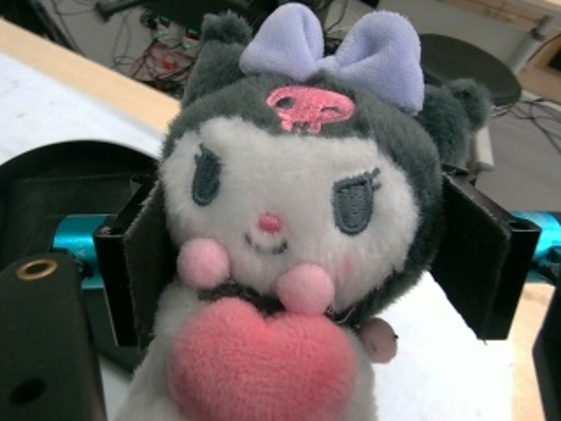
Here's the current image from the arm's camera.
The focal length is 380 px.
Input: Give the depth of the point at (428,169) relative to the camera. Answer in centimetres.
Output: around 8.4 cm
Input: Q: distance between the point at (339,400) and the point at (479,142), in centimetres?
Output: around 174.4 cm
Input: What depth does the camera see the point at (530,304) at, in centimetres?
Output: around 37.6 cm
